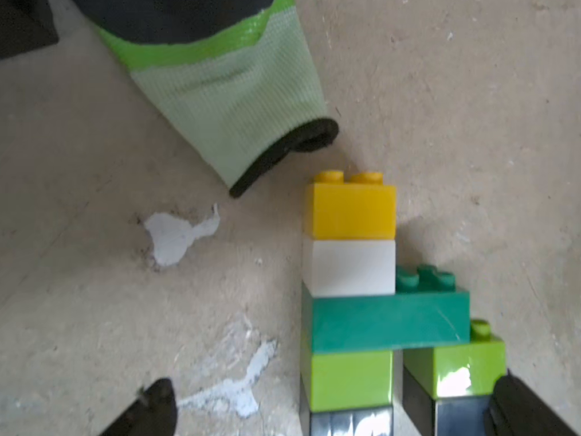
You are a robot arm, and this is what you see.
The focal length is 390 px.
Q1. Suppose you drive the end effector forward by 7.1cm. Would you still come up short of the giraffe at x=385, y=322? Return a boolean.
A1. false

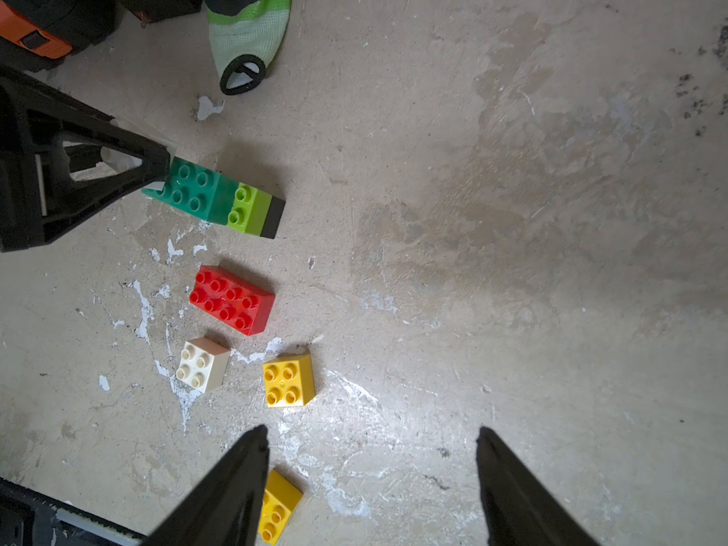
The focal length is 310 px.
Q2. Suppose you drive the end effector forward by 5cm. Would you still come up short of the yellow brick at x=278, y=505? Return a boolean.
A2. true

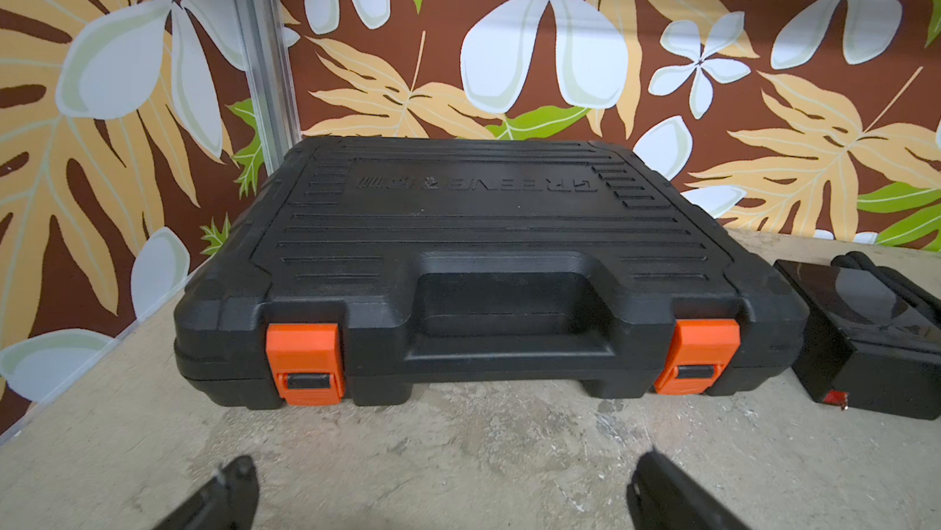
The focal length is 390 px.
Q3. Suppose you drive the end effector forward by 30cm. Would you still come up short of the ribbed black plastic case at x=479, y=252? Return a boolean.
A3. false

